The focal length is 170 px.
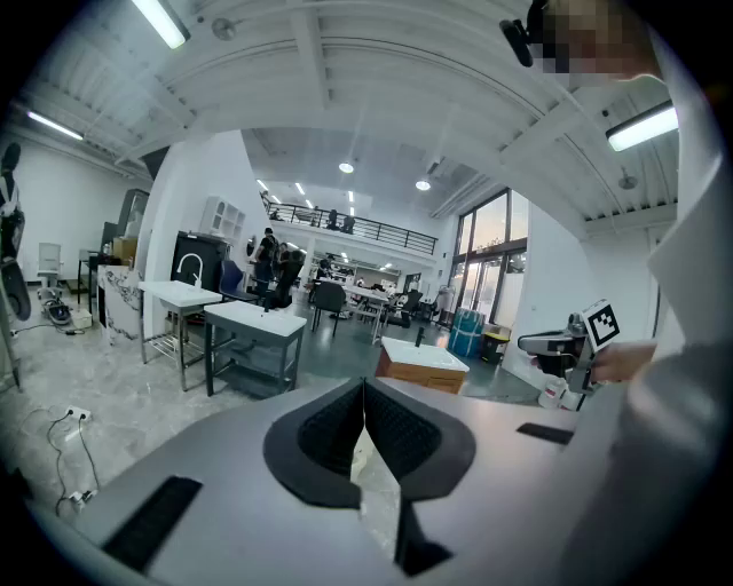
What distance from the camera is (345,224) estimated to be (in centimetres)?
645.5

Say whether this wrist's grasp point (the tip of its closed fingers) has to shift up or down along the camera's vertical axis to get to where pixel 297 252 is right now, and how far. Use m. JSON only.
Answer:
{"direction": "up", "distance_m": 0.653}

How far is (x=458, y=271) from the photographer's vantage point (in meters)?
5.404

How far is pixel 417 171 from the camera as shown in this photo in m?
4.983

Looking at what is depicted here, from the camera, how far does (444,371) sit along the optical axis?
1060 millimetres

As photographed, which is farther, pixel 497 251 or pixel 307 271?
pixel 307 271

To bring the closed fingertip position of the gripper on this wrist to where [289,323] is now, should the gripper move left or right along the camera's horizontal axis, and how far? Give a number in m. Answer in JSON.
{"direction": "left", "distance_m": 0.549}

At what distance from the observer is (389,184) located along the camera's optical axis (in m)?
5.739

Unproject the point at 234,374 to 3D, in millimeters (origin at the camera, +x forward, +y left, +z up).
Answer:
(1216, 1091, -682)

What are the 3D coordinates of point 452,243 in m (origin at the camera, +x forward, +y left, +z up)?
(5.789, -3.365, 1.937)

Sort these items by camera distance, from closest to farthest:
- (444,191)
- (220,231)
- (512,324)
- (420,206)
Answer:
(220,231)
(512,324)
(444,191)
(420,206)

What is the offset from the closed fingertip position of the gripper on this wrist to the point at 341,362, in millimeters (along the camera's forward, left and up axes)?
(1682, 218, -666)

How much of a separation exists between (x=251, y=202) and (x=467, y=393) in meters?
5.426

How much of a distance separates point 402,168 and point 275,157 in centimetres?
461.4

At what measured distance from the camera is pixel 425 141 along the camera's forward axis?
123.0 cm

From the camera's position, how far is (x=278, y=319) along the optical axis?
4.117 ft

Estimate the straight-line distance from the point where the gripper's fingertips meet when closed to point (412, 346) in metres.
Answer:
1.392

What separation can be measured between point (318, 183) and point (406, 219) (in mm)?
3599

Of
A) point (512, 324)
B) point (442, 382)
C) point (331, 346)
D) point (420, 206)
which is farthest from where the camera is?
point (420, 206)

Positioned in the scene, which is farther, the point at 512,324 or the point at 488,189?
the point at 488,189

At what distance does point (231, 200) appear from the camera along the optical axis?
9.072ft

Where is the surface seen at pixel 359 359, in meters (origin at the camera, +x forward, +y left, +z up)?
(1.951, 0.027, -0.752)

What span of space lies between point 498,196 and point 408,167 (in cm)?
302.2

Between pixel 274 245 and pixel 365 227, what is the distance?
374.5cm

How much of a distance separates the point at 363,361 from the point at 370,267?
16.617ft

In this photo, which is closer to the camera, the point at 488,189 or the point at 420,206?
the point at 488,189

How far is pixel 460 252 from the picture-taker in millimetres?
5516
